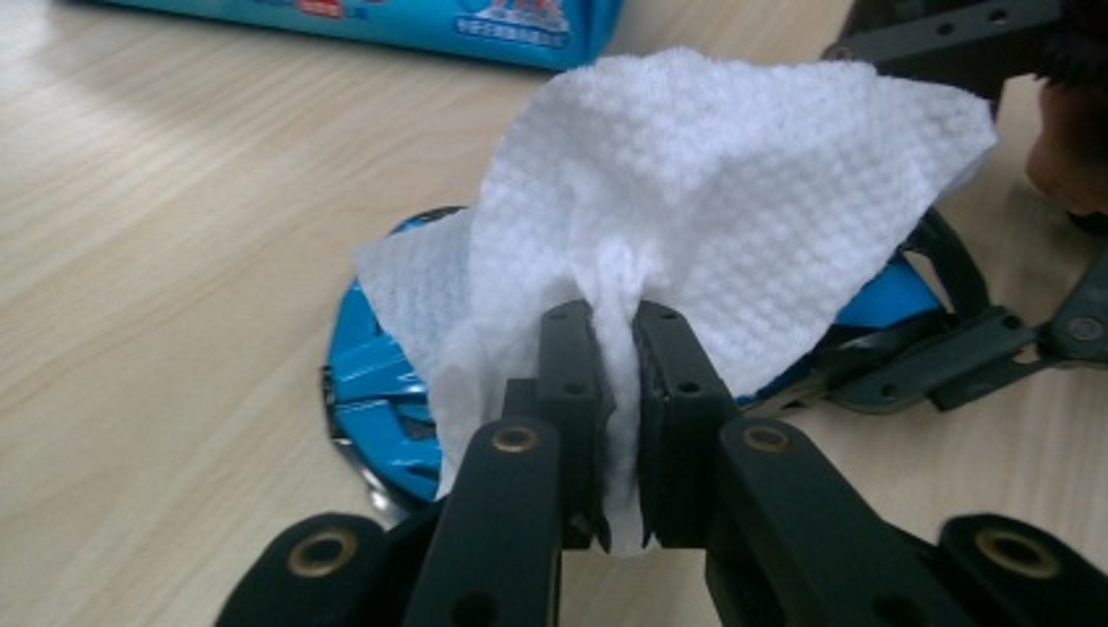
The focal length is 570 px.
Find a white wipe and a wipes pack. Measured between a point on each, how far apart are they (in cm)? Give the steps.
White wipe: at (714, 189), depth ≈ 9.1 cm
Wipes pack: at (544, 32), depth ≈ 18.4 cm
Gap in the image plane ≈ 7.7 cm
Depth gap = 18.4 - 9.1 = 9.3 cm
Total distance = √(gap in the image plane² + depth gap²) = √(7.7² + 9.3²) = 12.1 cm
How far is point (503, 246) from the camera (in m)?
0.095
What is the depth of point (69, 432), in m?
0.120
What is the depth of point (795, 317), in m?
0.102
